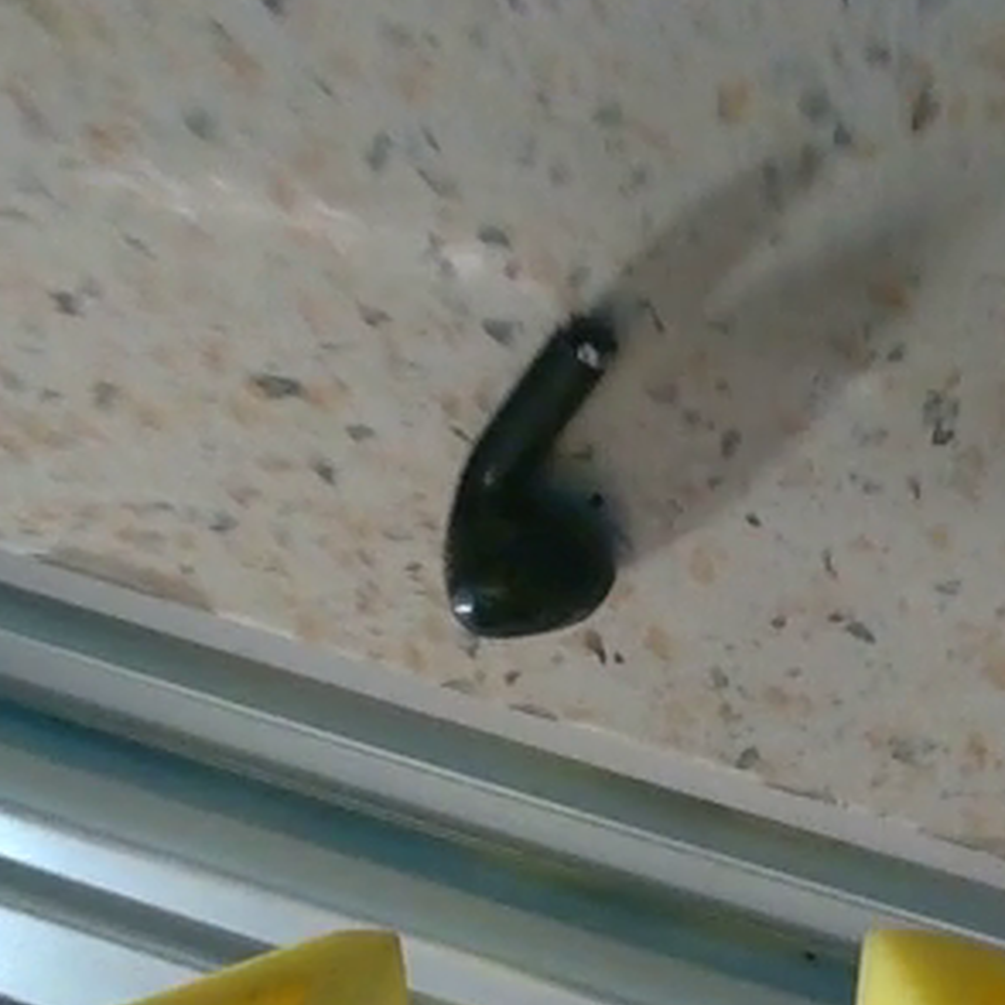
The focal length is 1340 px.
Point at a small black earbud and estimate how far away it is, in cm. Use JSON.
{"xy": [531, 562], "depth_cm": 13.0}
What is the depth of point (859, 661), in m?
0.13
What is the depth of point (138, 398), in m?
0.14
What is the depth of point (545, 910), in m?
0.17
